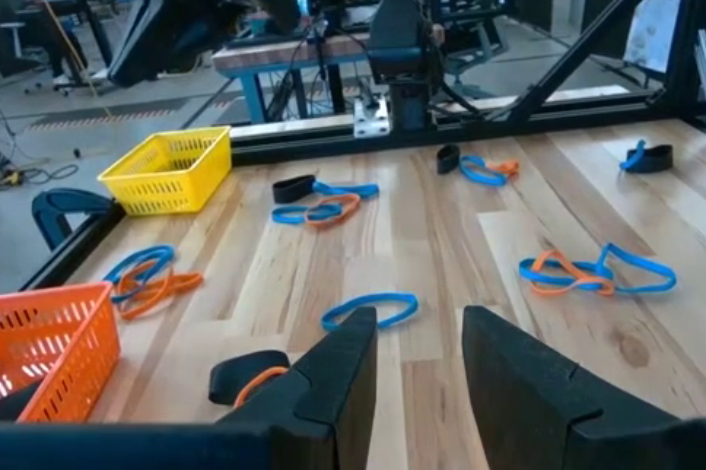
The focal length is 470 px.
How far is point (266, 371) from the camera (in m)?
0.30
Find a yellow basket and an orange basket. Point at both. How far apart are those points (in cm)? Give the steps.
Yellow basket: at (164, 178), depth ≈ 52.5 cm
Orange basket: at (10, 339), depth ≈ 35.1 cm
Difference across the image ≈ 15.0 cm
Depth difference = 52.5 - 35.1 = 17.4 cm
Straight-line distance = √(difference across the image² + depth difference²) = √(15.0² + 17.4²) = 23.0 cm
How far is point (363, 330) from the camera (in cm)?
9.0
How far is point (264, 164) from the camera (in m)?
0.66
